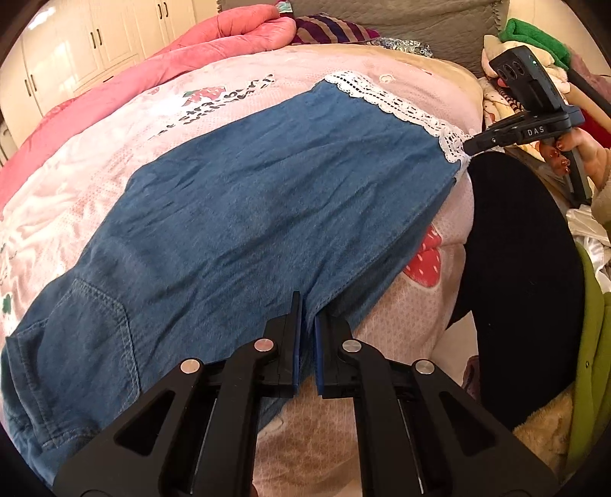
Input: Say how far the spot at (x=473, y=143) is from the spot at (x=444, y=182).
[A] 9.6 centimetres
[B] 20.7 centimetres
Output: A
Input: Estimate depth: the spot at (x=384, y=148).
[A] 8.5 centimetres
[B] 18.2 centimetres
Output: B
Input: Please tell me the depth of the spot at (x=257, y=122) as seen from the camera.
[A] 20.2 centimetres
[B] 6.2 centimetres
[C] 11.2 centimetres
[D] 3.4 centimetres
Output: A
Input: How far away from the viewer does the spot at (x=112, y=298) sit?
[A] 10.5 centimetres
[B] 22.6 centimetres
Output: A
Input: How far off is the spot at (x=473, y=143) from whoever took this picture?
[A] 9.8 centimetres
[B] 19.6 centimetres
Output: B
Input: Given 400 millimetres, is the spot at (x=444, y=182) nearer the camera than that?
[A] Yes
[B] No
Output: A
